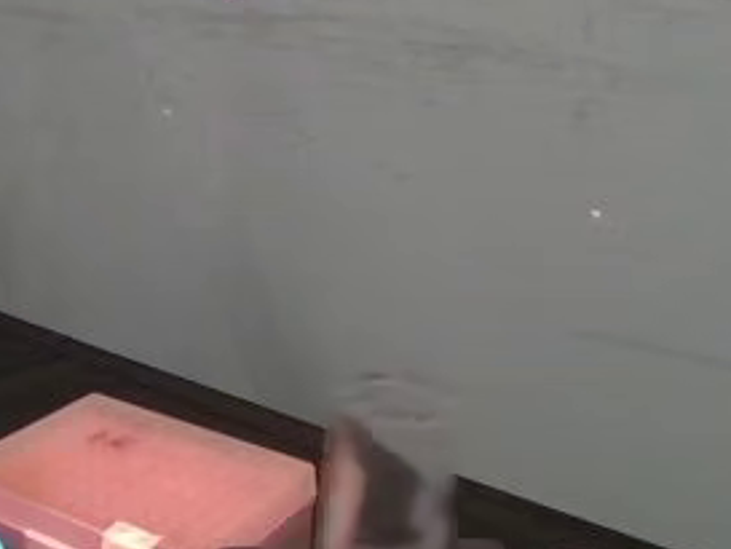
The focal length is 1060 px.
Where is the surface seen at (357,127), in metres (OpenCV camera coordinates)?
(-0.007, -0.117, 0.833)

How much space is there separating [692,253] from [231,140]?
1.309 feet

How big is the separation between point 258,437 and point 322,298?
368 millimetres

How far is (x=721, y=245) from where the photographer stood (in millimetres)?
701

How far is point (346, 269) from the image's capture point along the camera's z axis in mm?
881

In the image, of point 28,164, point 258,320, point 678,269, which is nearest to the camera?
point 678,269

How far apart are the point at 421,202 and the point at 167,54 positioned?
28.0 centimetres

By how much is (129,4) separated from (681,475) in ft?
1.984

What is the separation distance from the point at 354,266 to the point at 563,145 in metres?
0.214

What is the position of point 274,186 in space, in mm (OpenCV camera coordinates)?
(-78, -76, 898)

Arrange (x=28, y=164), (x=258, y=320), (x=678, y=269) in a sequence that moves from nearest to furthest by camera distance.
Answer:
(x=678, y=269) < (x=258, y=320) < (x=28, y=164)

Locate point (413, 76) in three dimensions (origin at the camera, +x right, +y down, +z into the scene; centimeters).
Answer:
(3.6, -15.0, 79.2)

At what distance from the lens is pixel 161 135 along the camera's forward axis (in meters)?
0.956

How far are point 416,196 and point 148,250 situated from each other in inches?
12.33

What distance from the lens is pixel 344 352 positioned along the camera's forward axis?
2.979 ft

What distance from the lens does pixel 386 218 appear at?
842 mm

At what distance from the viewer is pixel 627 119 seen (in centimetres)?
71.1

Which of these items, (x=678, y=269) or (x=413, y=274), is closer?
(x=678, y=269)

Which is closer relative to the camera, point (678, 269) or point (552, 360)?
point (678, 269)

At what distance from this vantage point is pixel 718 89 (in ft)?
2.212

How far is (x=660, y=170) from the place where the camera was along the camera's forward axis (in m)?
0.710

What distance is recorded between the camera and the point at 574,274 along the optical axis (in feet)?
2.513
